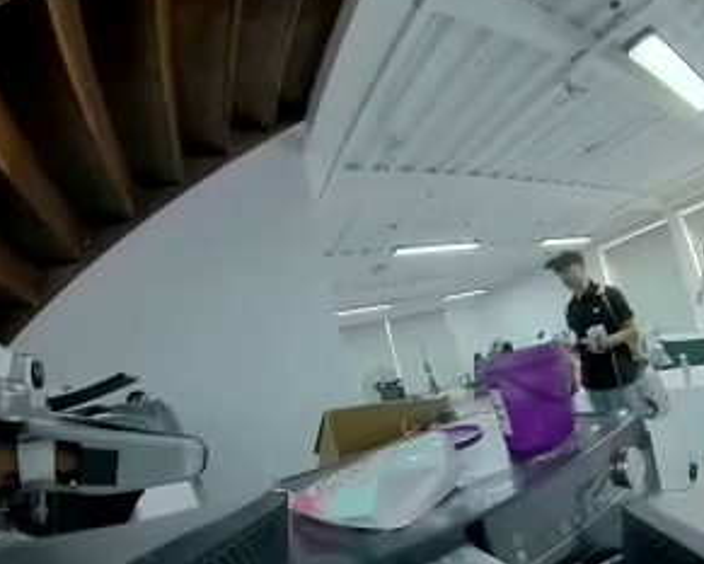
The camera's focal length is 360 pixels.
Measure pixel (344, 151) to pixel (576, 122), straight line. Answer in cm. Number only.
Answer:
189.6
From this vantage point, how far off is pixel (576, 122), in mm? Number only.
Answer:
2491
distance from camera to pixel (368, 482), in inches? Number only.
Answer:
15.6
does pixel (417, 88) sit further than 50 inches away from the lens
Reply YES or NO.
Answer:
YES
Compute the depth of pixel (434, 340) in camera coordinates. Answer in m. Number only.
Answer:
5.093
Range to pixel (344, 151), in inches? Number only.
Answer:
87.3
